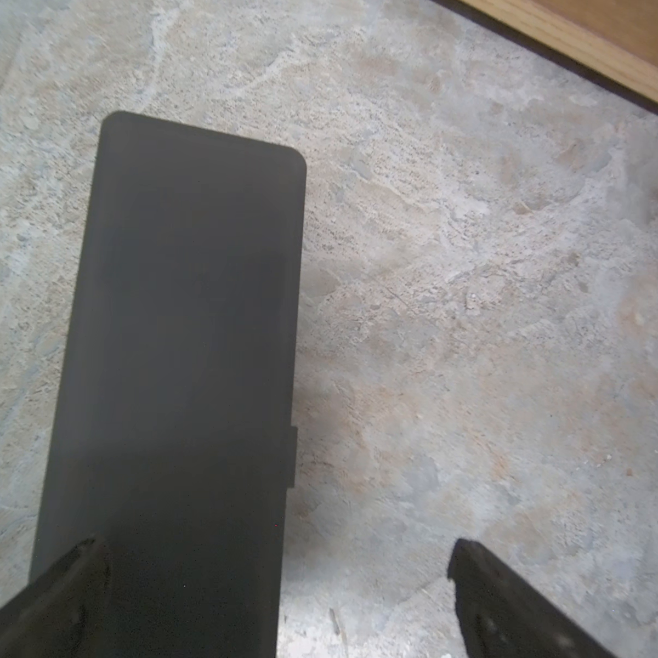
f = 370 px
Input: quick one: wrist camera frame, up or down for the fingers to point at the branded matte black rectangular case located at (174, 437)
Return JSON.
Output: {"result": "up"}
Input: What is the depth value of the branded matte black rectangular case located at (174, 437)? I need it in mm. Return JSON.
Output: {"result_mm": 107}
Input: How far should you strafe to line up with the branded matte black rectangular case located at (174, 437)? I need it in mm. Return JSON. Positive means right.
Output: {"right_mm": -32}
